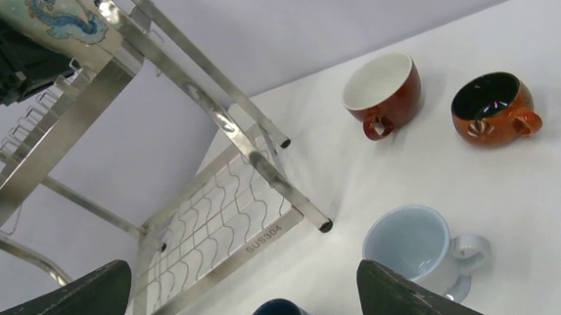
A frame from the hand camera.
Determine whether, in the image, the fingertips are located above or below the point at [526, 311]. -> Above.
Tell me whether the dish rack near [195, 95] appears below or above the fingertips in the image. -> Above.
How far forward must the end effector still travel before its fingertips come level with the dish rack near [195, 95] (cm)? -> 34.1 cm.
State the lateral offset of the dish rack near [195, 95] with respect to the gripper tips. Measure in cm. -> 6.7 cm to the left.
